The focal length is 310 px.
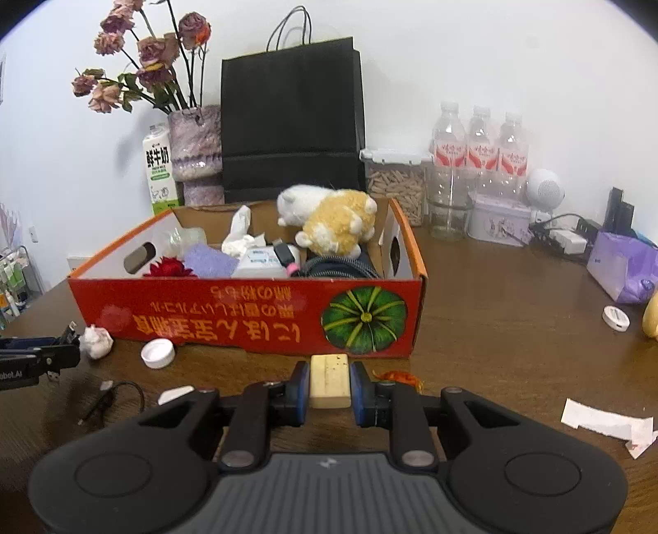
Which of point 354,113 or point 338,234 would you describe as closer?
point 338,234

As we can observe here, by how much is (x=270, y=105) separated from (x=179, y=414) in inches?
20.50

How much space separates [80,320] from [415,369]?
382mm

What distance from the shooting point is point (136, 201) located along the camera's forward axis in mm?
737

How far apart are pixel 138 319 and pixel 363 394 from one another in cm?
22.6

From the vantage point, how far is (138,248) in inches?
13.07

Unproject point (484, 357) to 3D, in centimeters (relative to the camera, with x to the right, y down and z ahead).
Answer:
(12.6, 5.1, 22.6)

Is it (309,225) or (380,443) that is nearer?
(380,443)

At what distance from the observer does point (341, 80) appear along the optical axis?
0.394 meters

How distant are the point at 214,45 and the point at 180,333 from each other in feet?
2.131

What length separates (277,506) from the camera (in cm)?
4.2

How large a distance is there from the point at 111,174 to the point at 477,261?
39.12 inches

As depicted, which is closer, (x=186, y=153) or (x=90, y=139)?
(x=186, y=153)

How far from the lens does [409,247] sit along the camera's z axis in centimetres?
24.2

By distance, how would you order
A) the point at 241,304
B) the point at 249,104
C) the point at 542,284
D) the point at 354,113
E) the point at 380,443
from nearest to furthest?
the point at 380,443 → the point at 241,304 → the point at 542,284 → the point at 354,113 → the point at 249,104

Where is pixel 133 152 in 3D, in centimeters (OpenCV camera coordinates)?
(-55.7, -40.6, 66.0)

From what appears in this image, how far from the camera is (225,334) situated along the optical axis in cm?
23.1

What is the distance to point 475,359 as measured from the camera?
0.225 m

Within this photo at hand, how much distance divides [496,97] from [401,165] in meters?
0.264

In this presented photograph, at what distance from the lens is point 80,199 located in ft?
2.582

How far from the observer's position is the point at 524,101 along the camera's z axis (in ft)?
1.347

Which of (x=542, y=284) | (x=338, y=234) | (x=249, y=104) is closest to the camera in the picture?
(x=338, y=234)

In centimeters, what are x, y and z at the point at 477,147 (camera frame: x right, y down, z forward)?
(26.1, -26.5, 45.2)
